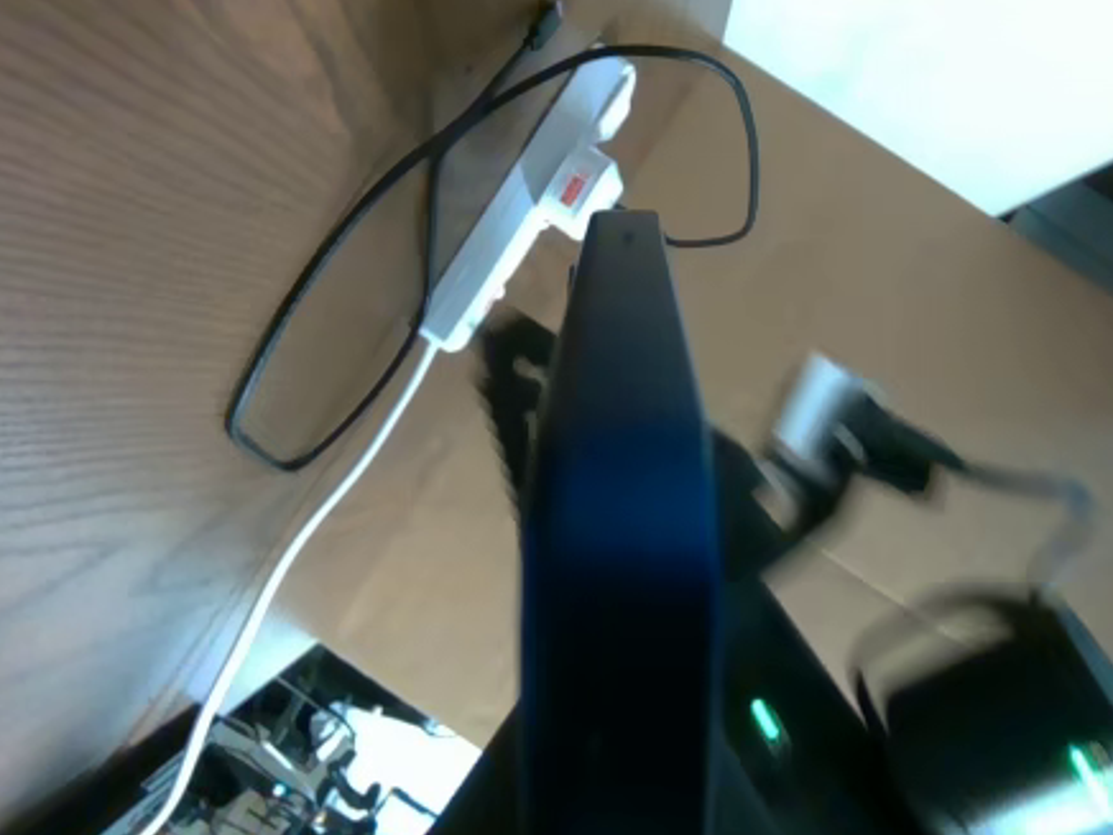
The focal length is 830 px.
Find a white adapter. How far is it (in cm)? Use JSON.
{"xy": [562, 185], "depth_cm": 49.2}
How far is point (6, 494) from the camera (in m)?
0.24
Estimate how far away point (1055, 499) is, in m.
0.92
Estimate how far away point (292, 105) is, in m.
0.26
